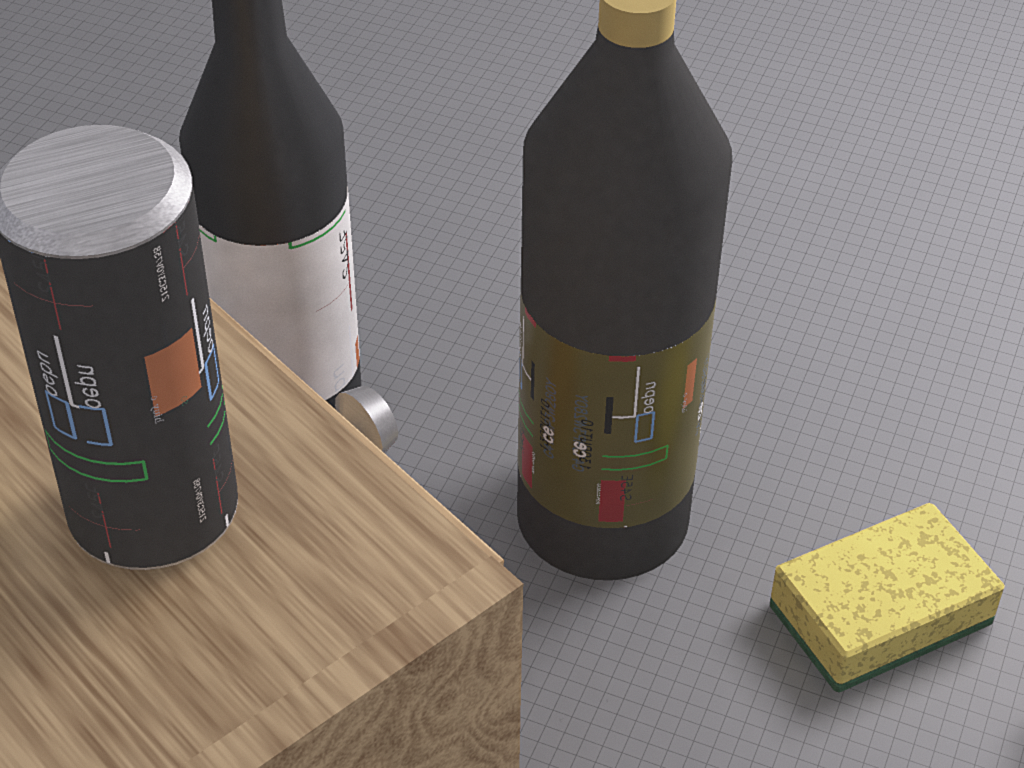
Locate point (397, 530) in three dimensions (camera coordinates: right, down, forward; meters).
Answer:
(-0.036, 0.046, 0.572)

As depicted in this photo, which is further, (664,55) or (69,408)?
(664,55)

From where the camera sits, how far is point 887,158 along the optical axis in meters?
1.142

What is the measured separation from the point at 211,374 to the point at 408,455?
17.39 inches

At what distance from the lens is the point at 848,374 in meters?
1.008

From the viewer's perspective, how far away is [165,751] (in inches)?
20.26

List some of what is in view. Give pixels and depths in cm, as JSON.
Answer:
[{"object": "bottle", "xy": [617, 299], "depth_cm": 77.2}]

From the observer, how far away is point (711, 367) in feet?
3.317

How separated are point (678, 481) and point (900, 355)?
20.8 cm

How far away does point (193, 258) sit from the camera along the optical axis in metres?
0.493

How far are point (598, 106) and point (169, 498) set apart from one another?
0.277 metres

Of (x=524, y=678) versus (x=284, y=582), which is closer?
(x=284, y=582)

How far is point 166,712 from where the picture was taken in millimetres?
524

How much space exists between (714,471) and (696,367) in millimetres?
144

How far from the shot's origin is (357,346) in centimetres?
94.6

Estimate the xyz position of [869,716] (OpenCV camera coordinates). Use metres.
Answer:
(0.166, 0.154, 0.851)

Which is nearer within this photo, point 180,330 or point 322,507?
point 180,330

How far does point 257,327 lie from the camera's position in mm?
890
